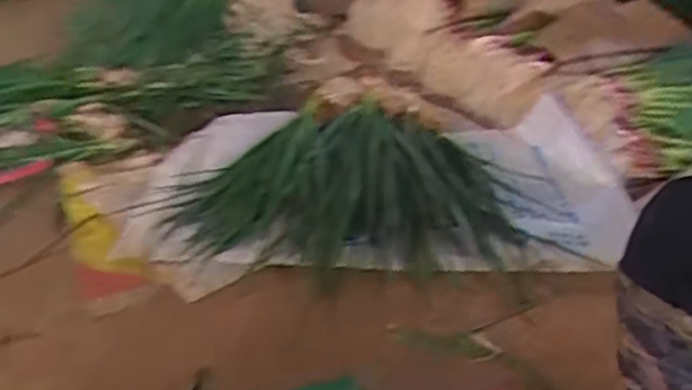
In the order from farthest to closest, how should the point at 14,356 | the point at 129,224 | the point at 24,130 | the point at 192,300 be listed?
1. the point at 24,130
2. the point at 129,224
3. the point at 192,300
4. the point at 14,356

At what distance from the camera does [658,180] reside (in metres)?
1.371

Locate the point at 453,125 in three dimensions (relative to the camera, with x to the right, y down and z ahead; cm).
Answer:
(24.6, -15.8, 158.3)

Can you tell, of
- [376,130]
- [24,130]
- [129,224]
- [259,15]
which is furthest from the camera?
[259,15]

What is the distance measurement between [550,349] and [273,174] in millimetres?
590

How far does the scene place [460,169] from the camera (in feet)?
4.542

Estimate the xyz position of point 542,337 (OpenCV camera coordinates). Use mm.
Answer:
(288, 209, 1016)

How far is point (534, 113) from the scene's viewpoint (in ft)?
5.089

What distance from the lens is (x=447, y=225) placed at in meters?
1.247

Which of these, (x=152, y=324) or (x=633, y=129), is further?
(x=633, y=129)

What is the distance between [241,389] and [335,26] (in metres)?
1.473

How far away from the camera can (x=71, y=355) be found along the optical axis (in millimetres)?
990

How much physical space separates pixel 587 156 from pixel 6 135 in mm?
1295

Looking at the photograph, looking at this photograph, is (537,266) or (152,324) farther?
(537,266)

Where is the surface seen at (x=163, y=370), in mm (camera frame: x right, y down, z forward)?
(-249, 240, 950)

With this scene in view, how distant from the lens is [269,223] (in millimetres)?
1217

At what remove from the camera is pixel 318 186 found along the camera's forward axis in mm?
1253

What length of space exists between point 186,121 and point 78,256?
0.558 metres

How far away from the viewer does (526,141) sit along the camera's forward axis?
1.500 metres

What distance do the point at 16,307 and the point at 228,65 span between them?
99.4 centimetres

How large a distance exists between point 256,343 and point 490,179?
0.596m

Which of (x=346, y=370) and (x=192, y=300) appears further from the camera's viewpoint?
(x=192, y=300)

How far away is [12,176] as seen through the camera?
1.485m
